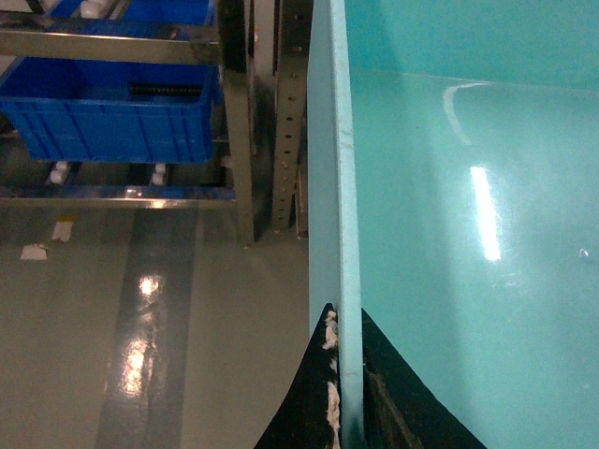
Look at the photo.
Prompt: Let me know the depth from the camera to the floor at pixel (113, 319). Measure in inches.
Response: 39 in.

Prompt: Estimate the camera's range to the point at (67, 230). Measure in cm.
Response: 114 cm.

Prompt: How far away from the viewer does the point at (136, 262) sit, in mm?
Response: 1089 mm.

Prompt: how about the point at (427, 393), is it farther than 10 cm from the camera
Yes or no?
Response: No.

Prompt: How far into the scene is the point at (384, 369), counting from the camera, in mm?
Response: 71 mm.

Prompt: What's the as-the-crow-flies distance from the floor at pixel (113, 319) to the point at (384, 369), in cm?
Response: 107 cm.

